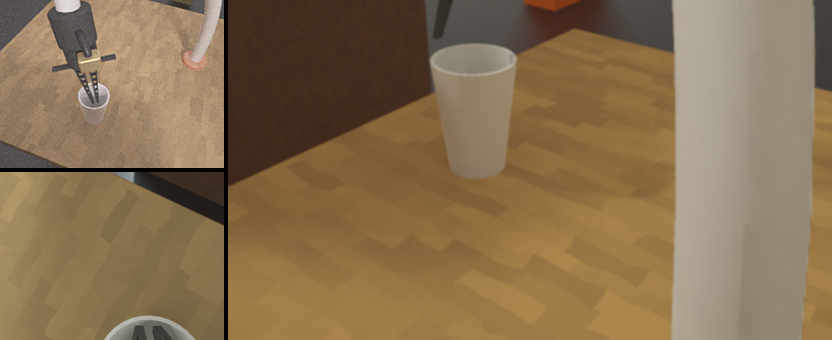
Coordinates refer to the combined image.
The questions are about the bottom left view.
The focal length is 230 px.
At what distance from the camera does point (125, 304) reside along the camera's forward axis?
285 mm

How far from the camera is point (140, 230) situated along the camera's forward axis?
0.29 m

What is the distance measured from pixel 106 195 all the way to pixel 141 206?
0.05 meters

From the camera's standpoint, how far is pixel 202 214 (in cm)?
101.2

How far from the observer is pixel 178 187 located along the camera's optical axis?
1.05 meters

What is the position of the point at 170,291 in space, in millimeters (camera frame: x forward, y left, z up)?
(275, -70, -43)

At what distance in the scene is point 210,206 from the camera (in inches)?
39.74

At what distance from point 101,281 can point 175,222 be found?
11.9cm

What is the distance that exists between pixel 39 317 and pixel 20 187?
186 mm

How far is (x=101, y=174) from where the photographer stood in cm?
31.8

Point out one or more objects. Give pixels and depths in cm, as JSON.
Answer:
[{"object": "cup", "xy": [122, 338], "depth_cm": 21.8}]

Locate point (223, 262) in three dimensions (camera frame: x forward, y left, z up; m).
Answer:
(0.267, -0.131, -0.007)

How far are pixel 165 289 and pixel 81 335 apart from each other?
118mm

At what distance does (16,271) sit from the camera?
324 mm

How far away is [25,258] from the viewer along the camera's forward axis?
1.063 feet
